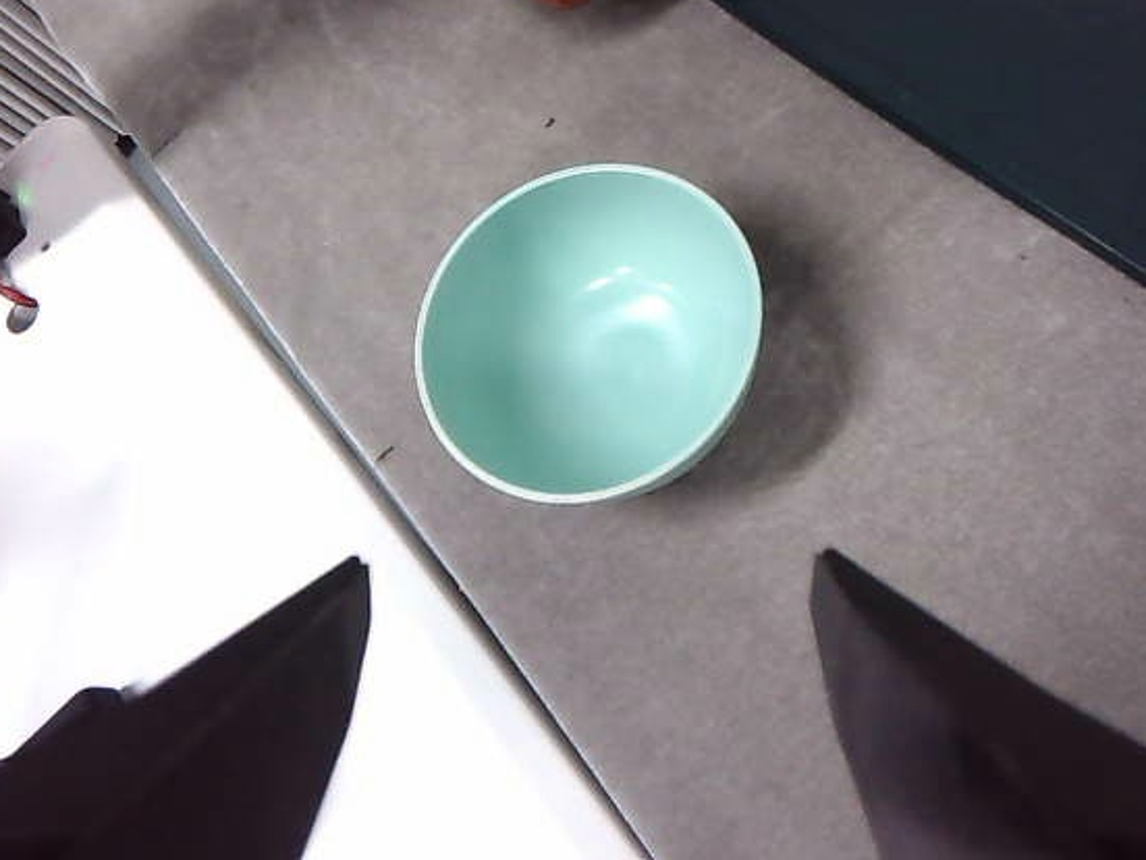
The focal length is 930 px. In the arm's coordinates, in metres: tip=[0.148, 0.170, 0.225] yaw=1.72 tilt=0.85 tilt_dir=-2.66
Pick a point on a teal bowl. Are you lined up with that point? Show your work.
Teal bowl: pixel (590, 331)
Going straight down, the gripper lands at: (807, 699)
Offset right in the picture: about -0.069 m
Offset up in the picture: about 0.133 m
Picture right, in the arm's axes = (cos(yaw), sin(yaw)) = (cos(1.72), sin(1.72)) = (-0.149, 0.989)
Picture up, in the arm's axes = (-sin(yaw), cos(yaw)) = (-0.989, -0.149)
Move = offset right * picture right + offset up * picture up = -0.069 * (-0.149, 0.989) + 0.133 * (-0.989, -0.149) = (-0.121, -0.088) m
New position = tip + move = (0.148, 0.170) + (-0.121, -0.088) = (0.027, 0.082) m
Distance to move = sqrt((-0.121)^2 + (-0.088)^2) = 0.150 m
Lined up (within 0.02 m)? 0.150 >= 0.02, so no
